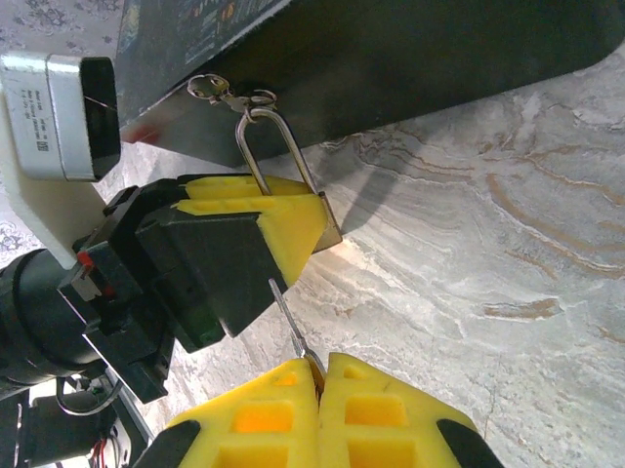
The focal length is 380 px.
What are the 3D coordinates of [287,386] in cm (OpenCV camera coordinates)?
(-0.5, 3.0, 7.6)

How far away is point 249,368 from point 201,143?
0.140 metres

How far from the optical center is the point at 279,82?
14.6 cm

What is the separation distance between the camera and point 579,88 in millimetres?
124

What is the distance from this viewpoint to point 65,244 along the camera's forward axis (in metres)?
0.140

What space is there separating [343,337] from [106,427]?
1.077ft

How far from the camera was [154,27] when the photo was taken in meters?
0.188

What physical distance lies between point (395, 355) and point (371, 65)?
0.115 metres

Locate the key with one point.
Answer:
(291, 327)

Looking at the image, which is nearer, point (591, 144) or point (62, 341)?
point (591, 144)

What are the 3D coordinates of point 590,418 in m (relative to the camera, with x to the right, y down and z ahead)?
(0.081, 0.054, 0.111)

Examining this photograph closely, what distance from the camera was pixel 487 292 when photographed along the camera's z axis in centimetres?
13.7

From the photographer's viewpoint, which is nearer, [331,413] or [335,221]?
[331,413]

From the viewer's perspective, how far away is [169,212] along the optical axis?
0.153 meters

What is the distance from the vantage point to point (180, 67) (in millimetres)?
152

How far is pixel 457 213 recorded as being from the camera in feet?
0.491

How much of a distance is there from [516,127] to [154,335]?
0.506ft

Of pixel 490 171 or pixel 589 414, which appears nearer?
pixel 589 414
